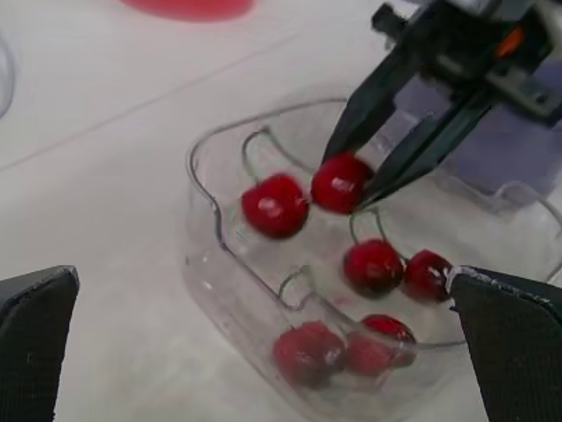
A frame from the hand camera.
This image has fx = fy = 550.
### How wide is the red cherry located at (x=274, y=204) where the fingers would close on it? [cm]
~3.6 cm

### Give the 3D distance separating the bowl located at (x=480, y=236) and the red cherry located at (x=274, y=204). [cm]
~14.1 cm

